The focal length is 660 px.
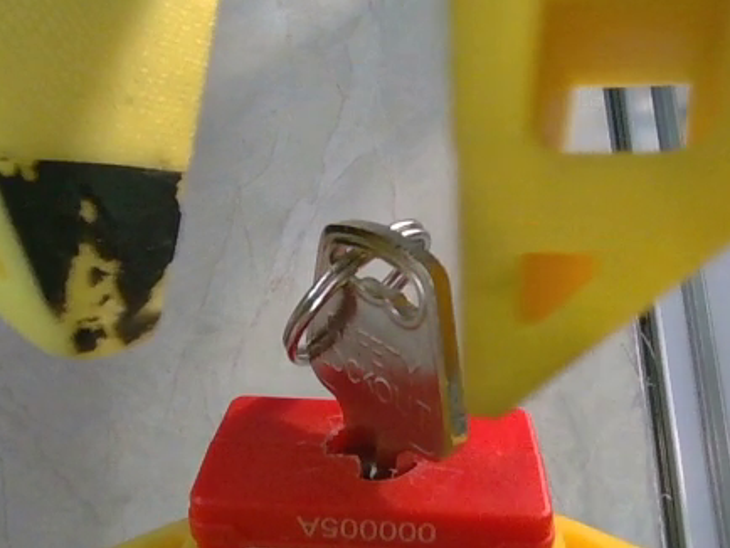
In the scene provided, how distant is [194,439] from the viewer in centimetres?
26.7

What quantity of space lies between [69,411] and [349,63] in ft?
0.65

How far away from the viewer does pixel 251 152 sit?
0.30 meters

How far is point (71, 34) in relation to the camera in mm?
64

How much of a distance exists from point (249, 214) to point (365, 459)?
0.23 m

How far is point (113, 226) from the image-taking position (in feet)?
0.23

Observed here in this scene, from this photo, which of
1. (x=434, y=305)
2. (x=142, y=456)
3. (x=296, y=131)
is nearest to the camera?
(x=434, y=305)

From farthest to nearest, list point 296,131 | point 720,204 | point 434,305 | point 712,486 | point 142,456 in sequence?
point 296,131, point 142,456, point 712,486, point 434,305, point 720,204

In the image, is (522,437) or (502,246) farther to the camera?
(522,437)

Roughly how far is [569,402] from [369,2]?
20.2 cm

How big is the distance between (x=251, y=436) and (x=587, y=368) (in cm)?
20.1

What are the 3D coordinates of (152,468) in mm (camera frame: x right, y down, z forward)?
(-87, 79, 266)

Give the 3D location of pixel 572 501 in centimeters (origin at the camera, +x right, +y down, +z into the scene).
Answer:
(7.6, 8.4, 23.7)

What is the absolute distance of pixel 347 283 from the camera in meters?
0.07

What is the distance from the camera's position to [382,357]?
0.07 meters

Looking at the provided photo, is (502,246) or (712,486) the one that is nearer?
(502,246)

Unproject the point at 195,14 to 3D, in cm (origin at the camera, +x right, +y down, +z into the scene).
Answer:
(-2.1, -3.2, 8.3)

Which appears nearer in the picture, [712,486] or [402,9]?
[712,486]

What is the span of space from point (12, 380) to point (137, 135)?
257 millimetres

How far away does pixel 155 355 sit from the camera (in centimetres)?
28.0

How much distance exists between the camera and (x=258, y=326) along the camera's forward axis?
276 mm

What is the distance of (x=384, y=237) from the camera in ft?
0.22
